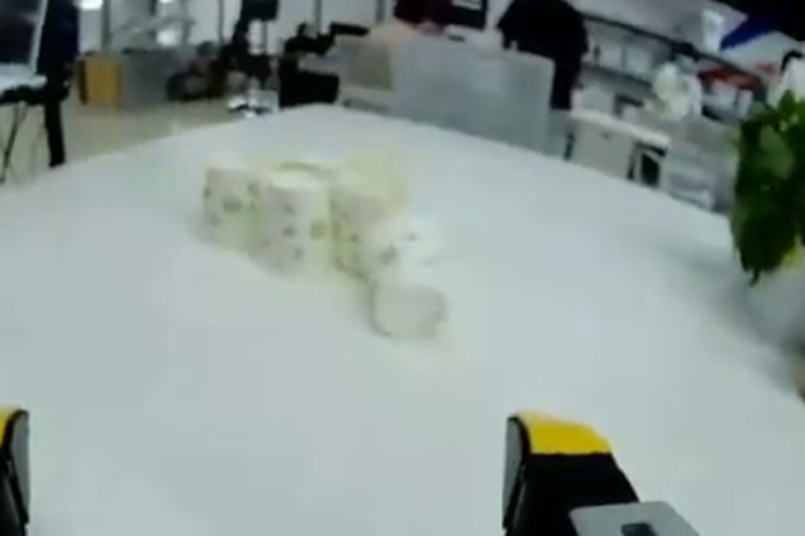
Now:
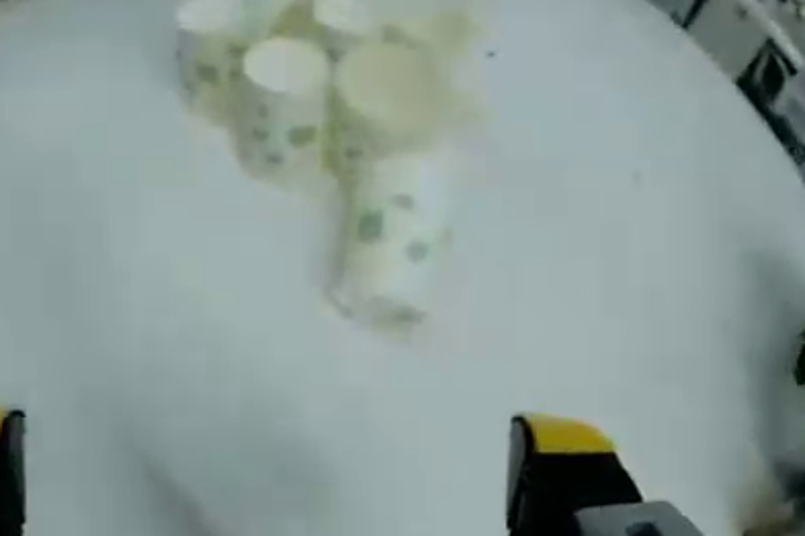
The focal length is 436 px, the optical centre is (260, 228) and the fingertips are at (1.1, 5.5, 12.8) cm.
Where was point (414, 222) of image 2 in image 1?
[421, 246]
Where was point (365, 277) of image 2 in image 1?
[397, 282]
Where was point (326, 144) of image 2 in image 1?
[331, 243]
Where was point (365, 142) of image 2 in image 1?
[365, 222]
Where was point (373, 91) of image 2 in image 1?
[365, 182]
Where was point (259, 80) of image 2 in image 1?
[283, 187]
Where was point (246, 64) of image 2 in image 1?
[270, 182]
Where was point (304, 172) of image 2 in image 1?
[319, 265]
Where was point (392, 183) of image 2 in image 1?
[396, 229]
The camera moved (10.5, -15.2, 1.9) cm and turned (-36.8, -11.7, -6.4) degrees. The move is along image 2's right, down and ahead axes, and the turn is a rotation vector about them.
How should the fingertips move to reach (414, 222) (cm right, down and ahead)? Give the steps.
In image 1: (421, 246)
Lens distortion: small
With the camera's turn undone = (421, 246) rotated by (36.8, 11.7, 6.4) degrees = (598, -56)
Parallax in y = -56 - 222 = -278 px
Pixels from centre = -56 - 228 = -284 px
Depth = (focal length * move down - pixels from centre * move ahead) / parallax = (436 * (-15.2) - (-284) * 1.9) / (-278) = (-6627.2 - (-539.6)) / (-278) = -6087.6 / (-278) = 21.9 cm
Right of the camera ≈ 8.1 cm
Down from the camera ≈ -0.3 cm
Offset = (right, down, depth) - fingertips = (8.1, -0.3, 21.9) - (1.1, 5.5, 12.8) = (7.0, -5.8, 9.1) cm
Between the fingers? no
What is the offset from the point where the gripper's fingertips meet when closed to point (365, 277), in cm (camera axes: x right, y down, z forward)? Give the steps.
In image 1: (397, 282)
Lens distortion: small
With the camera's turn undone = (397, 282) rotated by (36.8, 11.7, 6.4) degrees = (543, -5)
Parallax in y = -5 - 277 = -282 px
Pixels from centre = -5 - 228 = -233 px
Depth = (focal length * move down - pixels from centre * move ahead) / parallax = (436 * (-15.2) - (-233) * 1.9) / (-282) = (-6627.2 - (-442.7)) / (-282) = -6184.5 / (-282) = 21.9 cm
Right of the camera ≈ 5.5 cm
Down from the camera ≈ 2.5 cm
Offset = (right, down, depth) - fingertips = (5.5, 2.5, 21.9) - (1.1, 5.5, 12.8) = (4.4, -3.0, 9.1) cm
Between the fingers? no
